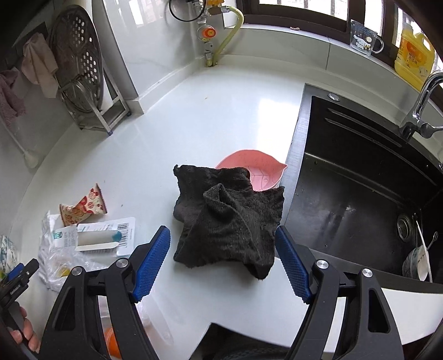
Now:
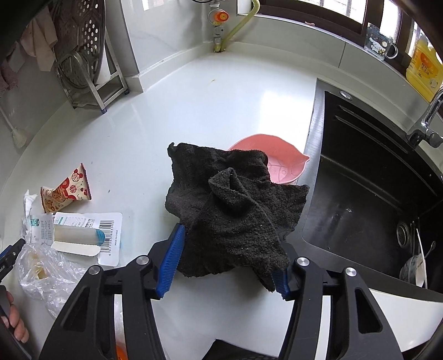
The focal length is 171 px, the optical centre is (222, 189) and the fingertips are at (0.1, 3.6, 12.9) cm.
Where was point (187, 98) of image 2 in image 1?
[184, 117]
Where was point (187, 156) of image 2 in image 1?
[188, 175]
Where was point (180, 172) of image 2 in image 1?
[184, 187]
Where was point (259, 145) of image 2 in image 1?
[243, 159]
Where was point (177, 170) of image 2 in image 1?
[182, 186]
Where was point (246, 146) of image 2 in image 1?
[234, 159]
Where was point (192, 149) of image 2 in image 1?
[191, 169]
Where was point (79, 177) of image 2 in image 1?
[95, 195]
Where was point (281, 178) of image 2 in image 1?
[264, 185]
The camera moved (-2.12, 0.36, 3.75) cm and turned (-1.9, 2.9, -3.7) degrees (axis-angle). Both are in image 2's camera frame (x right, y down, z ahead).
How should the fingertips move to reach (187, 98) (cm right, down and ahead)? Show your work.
Same point in image 1: (184, 117)
Lens distortion: too large to triangulate
Depth by eye ≈ 26.5 cm
Right of the camera ≈ -6.1 cm
Down from the camera ≈ -16.0 cm
Offset = (right, down, depth) - fingertips = (-6.1, -16.0, 26.5) - (0.1, 3.6, 12.9) = (-6.2, -19.6, 13.6) cm
If I closed now, would that point be between the fingertips? no
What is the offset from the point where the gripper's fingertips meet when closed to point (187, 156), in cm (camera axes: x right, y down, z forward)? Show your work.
Same point in image 1: (188, 175)
Lens distortion: too large to triangulate
Depth by eye ≈ 14.1 cm
Right of the camera = (x - centre x) · depth / focal length = (187 - 222) · 14.1 / 171 = -2.9 cm
Down from the camera = (y - centre y) · depth / focal length = (156 - 189) · 14.1 / 171 = -2.7 cm
Offset = (right, down, depth) - fingertips = (-2.9, -2.7, 14.1) - (0.1, 3.6, 12.9) = (-3.0, -6.3, 1.2) cm
If I closed now, would that point be between the fingertips? no
